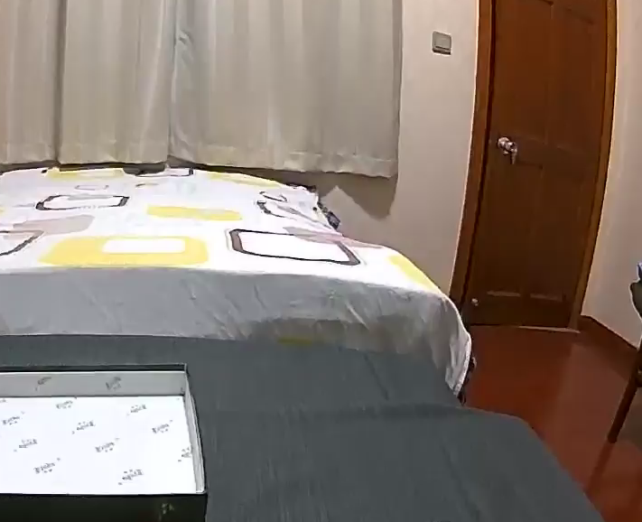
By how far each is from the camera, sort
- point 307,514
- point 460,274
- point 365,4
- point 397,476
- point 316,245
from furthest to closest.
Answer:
point 460,274
point 365,4
point 316,245
point 397,476
point 307,514

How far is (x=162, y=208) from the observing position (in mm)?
1273

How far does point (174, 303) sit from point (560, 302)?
95.12 inches

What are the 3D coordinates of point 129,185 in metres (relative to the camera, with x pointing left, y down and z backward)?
(0.587, -0.252, -1.667)

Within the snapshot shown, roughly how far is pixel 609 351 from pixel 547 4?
167.1cm

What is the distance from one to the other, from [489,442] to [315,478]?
20.4 centimetres

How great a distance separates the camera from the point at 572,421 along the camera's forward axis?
1.78 metres

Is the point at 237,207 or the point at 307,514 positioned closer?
the point at 307,514

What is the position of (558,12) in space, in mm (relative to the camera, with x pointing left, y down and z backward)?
(-1176, -1215, -2286)

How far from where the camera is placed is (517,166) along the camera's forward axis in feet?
7.91

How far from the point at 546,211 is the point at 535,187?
0.13 m

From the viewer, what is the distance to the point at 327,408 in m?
0.57

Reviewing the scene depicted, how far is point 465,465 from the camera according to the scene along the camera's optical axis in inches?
19.44

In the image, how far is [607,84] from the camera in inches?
96.02

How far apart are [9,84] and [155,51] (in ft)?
1.89

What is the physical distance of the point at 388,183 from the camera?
2.32 meters

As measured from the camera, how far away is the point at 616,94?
2.46 metres

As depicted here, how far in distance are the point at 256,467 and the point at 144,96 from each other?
5.888 feet

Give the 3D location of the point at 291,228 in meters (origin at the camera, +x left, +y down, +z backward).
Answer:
(0.061, -0.068, -1.176)

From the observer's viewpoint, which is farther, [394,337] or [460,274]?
[460,274]

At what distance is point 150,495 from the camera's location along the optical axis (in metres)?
0.35

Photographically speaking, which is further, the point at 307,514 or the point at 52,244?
the point at 52,244

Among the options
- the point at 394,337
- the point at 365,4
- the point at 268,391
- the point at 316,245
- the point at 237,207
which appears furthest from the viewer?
the point at 365,4
